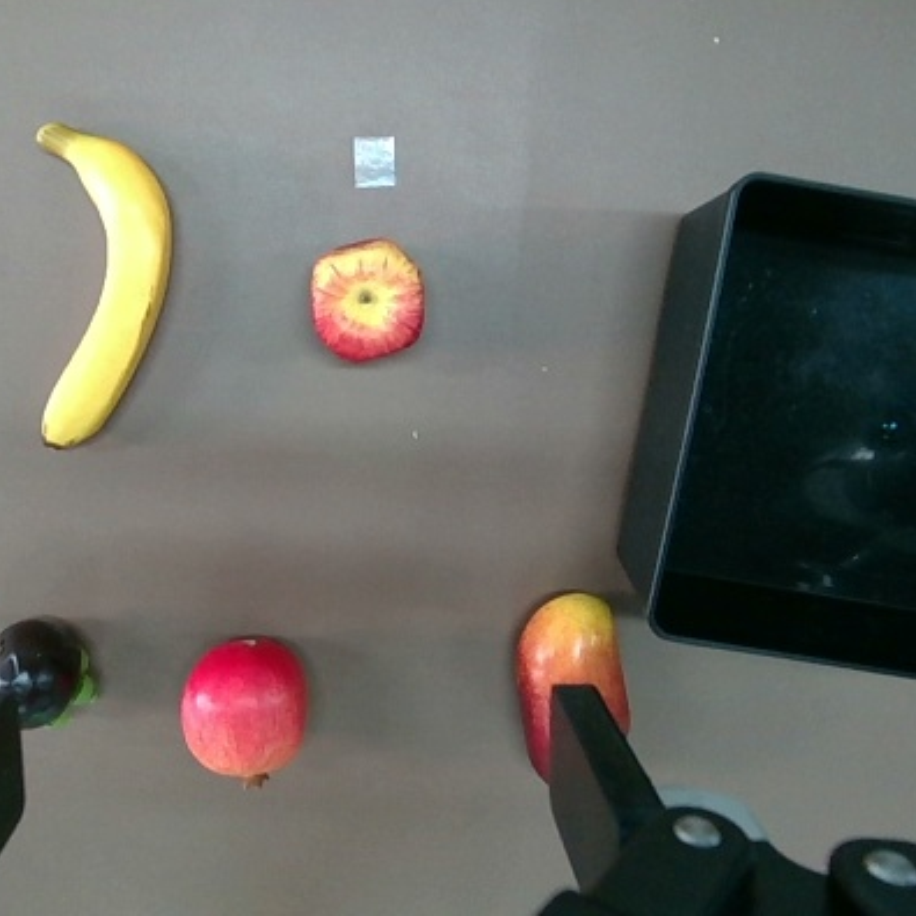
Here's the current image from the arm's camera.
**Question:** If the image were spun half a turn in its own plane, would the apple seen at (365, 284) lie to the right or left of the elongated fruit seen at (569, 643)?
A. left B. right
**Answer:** B

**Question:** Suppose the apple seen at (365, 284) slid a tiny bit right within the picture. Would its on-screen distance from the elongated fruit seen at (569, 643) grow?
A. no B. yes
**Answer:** A

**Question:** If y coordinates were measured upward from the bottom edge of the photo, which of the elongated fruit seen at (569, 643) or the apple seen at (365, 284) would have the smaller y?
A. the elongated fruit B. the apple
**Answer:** A

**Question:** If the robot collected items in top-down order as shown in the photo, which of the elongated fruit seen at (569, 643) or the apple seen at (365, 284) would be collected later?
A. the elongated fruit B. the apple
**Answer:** A

